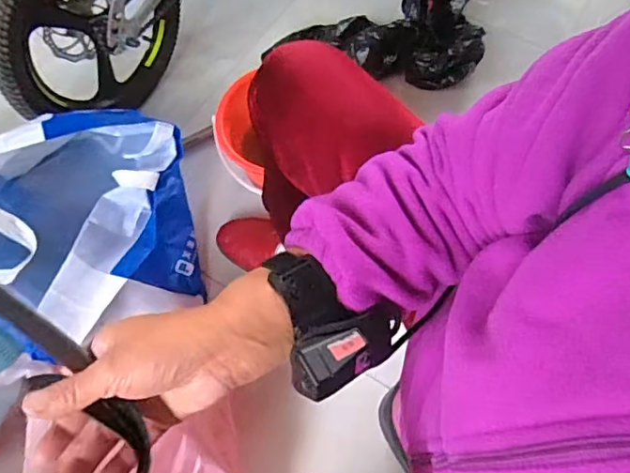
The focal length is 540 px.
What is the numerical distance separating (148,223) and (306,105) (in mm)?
438

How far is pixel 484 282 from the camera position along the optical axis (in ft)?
1.13

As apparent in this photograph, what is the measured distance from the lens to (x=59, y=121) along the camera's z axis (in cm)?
81.7

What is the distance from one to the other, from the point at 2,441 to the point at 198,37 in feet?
2.71

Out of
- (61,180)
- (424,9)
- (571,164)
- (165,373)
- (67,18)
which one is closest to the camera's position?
(571,164)

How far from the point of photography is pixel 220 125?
0.86m

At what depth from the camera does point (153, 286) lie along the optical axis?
89.5cm

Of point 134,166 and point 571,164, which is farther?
point 134,166

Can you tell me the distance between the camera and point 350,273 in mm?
368

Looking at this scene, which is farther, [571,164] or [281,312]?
[281,312]

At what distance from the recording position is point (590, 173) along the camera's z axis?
246 mm

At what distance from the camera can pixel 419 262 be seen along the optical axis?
38.3cm

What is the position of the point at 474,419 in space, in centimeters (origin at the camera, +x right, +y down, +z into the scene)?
(8.2, 9.1, 28.2)

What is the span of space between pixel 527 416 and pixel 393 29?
90.0 centimetres

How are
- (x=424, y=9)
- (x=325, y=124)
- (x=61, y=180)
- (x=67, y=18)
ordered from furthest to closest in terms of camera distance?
(x=424, y=9) > (x=61, y=180) > (x=67, y=18) > (x=325, y=124)

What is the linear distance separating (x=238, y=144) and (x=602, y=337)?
2.302ft

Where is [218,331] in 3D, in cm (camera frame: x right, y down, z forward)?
(-6.0, 5.8, 35.9)

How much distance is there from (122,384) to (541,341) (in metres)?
0.25

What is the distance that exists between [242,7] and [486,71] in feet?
1.88

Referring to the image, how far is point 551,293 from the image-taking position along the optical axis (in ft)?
0.80

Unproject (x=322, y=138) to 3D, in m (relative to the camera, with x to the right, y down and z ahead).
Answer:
(0.009, -0.100, 0.531)

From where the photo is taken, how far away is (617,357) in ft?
0.72

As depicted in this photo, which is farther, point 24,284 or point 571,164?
point 24,284
